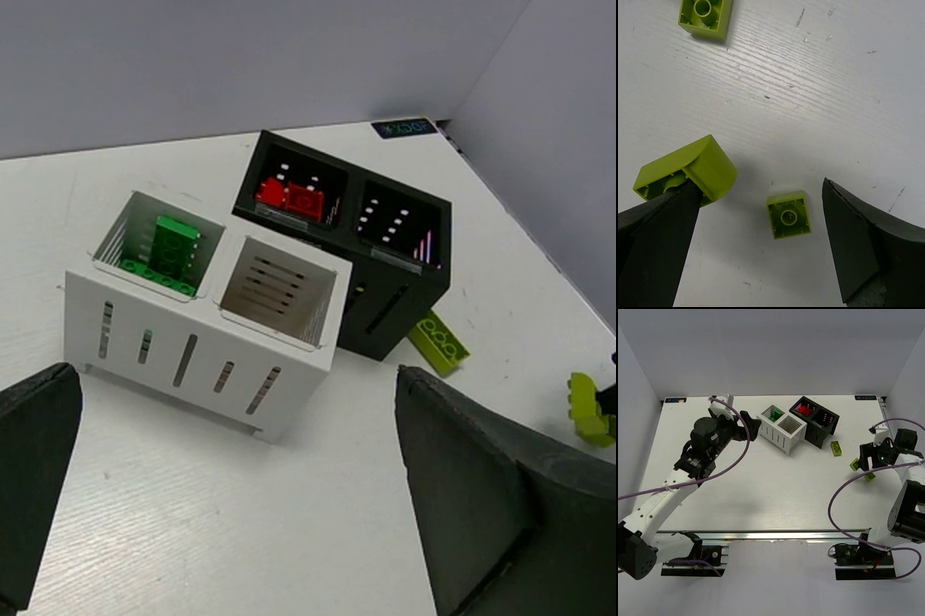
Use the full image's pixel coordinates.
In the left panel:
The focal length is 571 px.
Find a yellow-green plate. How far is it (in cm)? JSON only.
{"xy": [438, 342], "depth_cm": 57.5}
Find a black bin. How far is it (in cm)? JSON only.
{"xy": [383, 309], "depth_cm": 50.7}
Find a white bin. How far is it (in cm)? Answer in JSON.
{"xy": [184, 356], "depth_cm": 41.5}
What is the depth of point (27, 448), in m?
0.116
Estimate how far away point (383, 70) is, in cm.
72.6
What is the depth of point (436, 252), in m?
0.490
